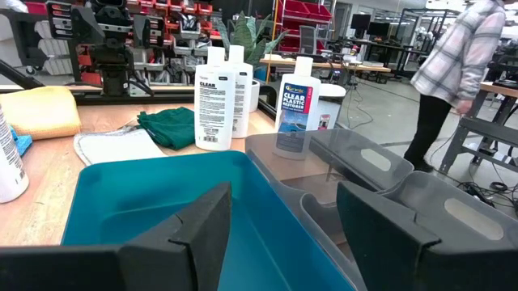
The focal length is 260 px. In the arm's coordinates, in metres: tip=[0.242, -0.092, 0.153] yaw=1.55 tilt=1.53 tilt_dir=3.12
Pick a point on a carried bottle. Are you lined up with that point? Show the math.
Carried bottle: pixel (13, 176)
Where the gripper would land, going straight down: below the picture
Gap right in the picture ≈ -0.293 m
Gap up in the picture ≈ 0.174 m
Picture right, in the arm's axes = (cos(yaw), sin(yaw)) = (cos(1.55), sin(1.55)) = (0.021, 1.000)
Picture up, in the arm's axes = (-sin(yaw), cos(yaw)) = (-1.000, 0.021)
Move = gap right × picture right + gap up × picture up = -0.293 × (0.021, 1.000) + 0.174 × (-1.000, 0.021) = (-0.180, -0.289) m
Target = tip + move = (0.242, -0.092) + (-0.180, -0.289) = (0.062, -0.381) m
Distance to move = √((-0.180)² + (-0.289)²) = 0.340 m
Lined up (within 0.02 m)? 0.340 ≥ 0.02, so no
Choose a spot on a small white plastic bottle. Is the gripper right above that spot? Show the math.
Small white plastic bottle: pixel (297, 118)
Where the gripper would land, going straight down: below the picture
Gap right in the picture ≈ 0.060 m
Gap up in the picture ≈ 0.346 m
Picture right, in the arm's axes = (cos(yaw), sin(yaw)) = (cos(1.55), sin(1.55)) = (0.021, 1.000)
Picture up, in the arm's axes = (-sin(yaw), cos(yaw)) = (-1.000, 0.021)
Move = gap right × picture right + gap up × picture up = 0.060 × (0.021, 1.000) + 0.346 × (-1.000, 0.021) = (-0.345, 0.067) m
Target = tip + move = (0.242, -0.092) + (-0.345, 0.067) = (-0.103, -0.025) m
Distance to move = √((-0.345)² + 0.067²) = 0.351 m
Lined up (within 0.02 m)? 0.351 ≥ 0.02, so no
